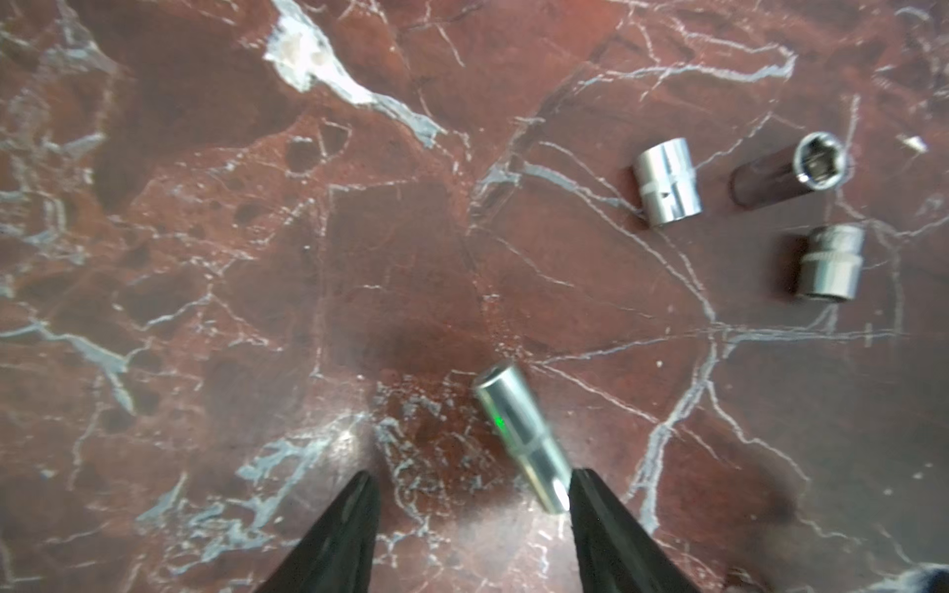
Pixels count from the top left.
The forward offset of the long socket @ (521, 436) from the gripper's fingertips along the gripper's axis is 1.0 cm.
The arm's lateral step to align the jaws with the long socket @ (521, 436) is 1.5 cm to the right.
